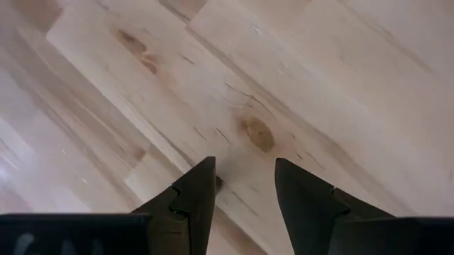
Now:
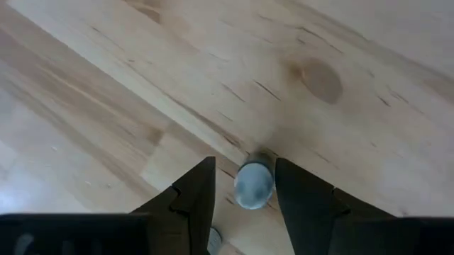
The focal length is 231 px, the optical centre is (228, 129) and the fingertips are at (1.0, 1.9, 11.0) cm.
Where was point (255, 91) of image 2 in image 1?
[214, 134]
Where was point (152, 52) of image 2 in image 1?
[146, 93]
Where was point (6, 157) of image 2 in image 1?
[21, 148]
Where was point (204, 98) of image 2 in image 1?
[177, 132]
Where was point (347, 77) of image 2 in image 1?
[277, 135]
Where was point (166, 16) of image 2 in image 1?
[161, 71]
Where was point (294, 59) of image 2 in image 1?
[243, 117]
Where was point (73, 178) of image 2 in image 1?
[73, 177]
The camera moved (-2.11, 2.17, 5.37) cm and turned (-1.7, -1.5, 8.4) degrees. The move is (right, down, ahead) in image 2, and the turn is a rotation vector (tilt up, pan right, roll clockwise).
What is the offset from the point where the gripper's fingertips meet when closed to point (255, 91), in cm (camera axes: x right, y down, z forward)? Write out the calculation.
Match in image 1: (214, 134)
Lens distortion: small
Corrected for the turn = (214, 134) rotated by (1.7, 1.5, -8.4) degrees = (220, 129)
Disparity in y = 129 − 91 = 38 px
Pixels from centre = 129 − 129 = 0 px
Depth = (focal length × move down − pixels from centre × move ahead) ÷ disparity = (231 × 2.17 − 0 × 5.37) ÷ 38 = (501.27 − 0) ÷ 38 = 501.27 ÷ 38 = 13.2 cm
Right of the camera = (x − centre x) × depth ÷ focal length = (255 − 228) × 13.2 ÷ 231 = 1.5 cm
Down from the camera = (y − centre y) × depth ÷ focal length = (91 − 129) × 13.2 ÷ 231 = -2.2 cm
Offset = (right, down, depth) − fingertips = (1.5, -2.2, 13.2) − (1.0, 1.9, 11.0) = (0.5, -4.1, 2.2) cm
If I closed now, would that point be between the fingertips? no
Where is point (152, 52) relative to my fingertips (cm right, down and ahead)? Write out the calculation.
Match in image 1: (146, 93)
Lens distortion: small
Corrected for the turn = (146, 93) rotated by (1.7, 1.5, -8.4) degrees = (148, 98)
Disparity in y = 98 − 52 = 46 px
Pixels from centre = 98 − 129 = -31 px
Depth = (focal length × move down − pixels from centre × move ahead) ÷ disparity = (231 × 2.17 − (-31) × 5.37) ÷ 46 = (501.27 − (-166.47)) ÷ 46 = 667.74 ÷ 46 = 14.5 cm
Right of the camera = (x − centre x) × depth ÷ focal length = (152 − 228) × 14.5 ÷ 231 = -4.8 cm
Down from the camera = (y − centre y) × depth ÷ focal length = (52 − 129) × 14.5 ÷ 231 = -4.8 cm
Offset = (right, down, depth) − fingertips = (-4.8, -4.8, 14.5) − (1.0, 1.9, 11.0) = (-5.8, -6.7, 3.5) cm
If I closed now, would that point be between the fingertips? no
